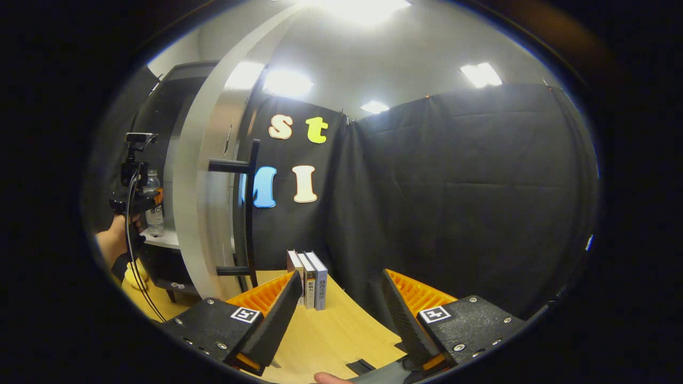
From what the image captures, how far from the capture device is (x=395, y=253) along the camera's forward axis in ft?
2.88

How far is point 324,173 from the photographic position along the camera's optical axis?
1206 mm

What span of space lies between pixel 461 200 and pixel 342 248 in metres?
0.76

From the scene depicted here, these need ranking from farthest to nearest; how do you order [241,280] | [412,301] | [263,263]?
[263,263], [241,280], [412,301]

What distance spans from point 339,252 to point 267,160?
81.4 cm

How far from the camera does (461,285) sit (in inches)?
20.33

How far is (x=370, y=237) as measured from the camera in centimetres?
99.2

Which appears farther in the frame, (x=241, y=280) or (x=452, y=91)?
(x=452, y=91)

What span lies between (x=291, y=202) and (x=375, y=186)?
1.771 feet

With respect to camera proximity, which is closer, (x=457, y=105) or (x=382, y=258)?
(x=457, y=105)

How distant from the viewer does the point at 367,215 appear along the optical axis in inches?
40.63

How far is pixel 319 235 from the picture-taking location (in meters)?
1.12

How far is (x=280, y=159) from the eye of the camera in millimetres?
1055

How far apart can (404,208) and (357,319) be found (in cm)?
65.6

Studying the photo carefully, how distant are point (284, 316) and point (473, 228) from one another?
73.5 cm

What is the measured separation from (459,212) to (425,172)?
0.28 meters

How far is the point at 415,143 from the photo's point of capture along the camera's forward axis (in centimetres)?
83.4

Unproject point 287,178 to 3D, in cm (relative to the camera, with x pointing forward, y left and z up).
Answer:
(105.7, 35.5, 12.7)

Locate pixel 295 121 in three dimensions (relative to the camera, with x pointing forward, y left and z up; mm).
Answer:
(1157, 358, 639)

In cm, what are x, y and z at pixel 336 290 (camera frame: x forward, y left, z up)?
(66.1, 2.7, -48.6)

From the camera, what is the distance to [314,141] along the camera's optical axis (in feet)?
3.97

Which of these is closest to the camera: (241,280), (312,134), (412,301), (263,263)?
(412,301)

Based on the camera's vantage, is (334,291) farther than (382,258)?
No
